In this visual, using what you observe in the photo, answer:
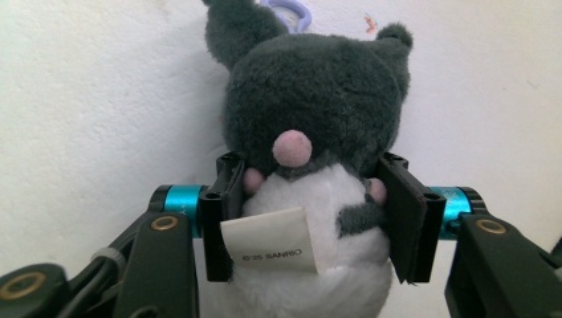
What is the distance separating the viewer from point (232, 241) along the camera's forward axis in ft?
0.234

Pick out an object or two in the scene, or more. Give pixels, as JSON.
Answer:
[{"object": "lilac ring", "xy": [292, 7]}]

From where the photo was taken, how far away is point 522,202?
14.8 cm

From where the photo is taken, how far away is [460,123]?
6.06 inches

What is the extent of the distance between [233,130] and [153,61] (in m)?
0.077

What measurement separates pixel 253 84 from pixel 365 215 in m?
0.049

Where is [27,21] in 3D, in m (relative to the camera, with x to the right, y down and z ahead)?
(-0.117, -0.063, 0.132)

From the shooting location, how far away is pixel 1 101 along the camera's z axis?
0.397 feet

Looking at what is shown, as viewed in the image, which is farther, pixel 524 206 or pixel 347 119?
pixel 524 206

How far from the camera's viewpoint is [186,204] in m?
0.080

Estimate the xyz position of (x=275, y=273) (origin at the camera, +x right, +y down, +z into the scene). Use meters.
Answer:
(-0.002, 0.029, 0.074)

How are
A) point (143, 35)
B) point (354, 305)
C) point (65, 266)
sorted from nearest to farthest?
point (354, 305) → point (65, 266) → point (143, 35)

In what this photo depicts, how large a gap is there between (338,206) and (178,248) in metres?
0.041

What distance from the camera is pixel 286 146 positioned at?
79 millimetres

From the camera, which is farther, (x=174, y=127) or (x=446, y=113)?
(x=446, y=113)

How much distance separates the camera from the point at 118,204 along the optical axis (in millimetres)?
117

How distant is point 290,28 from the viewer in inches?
5.98
